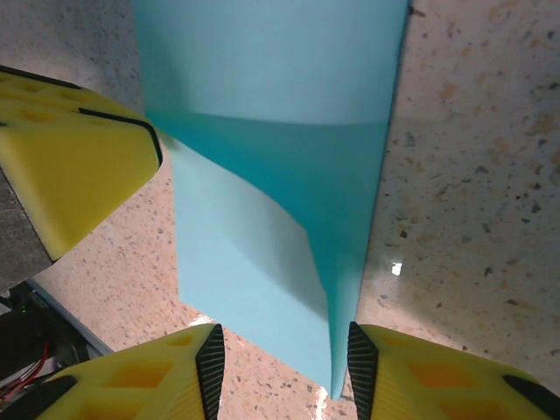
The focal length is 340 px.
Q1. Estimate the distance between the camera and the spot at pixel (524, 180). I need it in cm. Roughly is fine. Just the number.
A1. 7

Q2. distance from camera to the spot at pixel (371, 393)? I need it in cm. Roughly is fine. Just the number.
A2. 7

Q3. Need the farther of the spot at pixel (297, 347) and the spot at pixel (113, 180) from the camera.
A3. spot at pixel (297, 347)

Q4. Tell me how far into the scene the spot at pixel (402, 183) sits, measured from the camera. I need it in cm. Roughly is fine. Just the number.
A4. 9

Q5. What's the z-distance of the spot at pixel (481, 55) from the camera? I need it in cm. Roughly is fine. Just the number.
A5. 7

